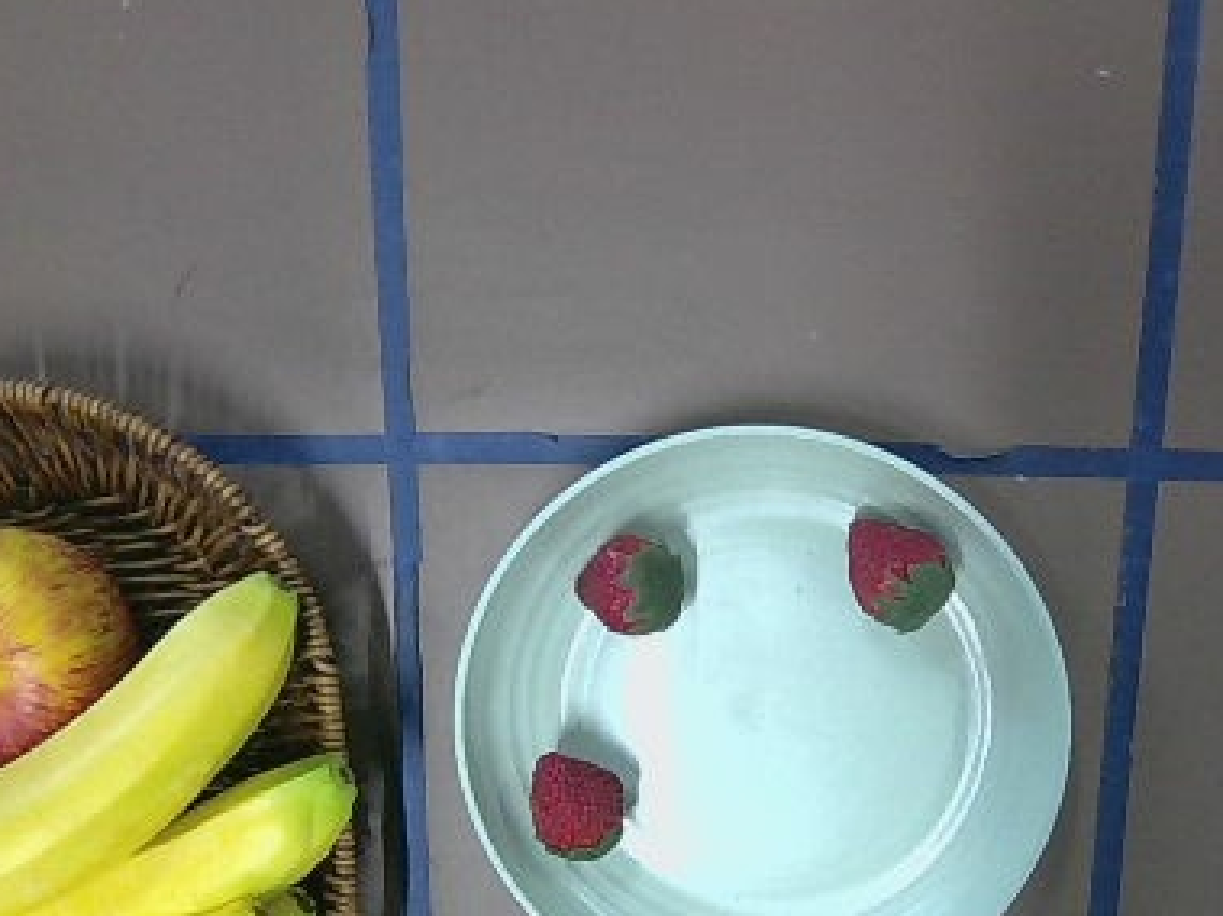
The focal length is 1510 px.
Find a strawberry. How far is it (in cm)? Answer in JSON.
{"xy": [901, 572], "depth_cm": 44.9}
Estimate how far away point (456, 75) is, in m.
0.46
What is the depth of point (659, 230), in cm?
46.5
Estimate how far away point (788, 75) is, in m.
0.45
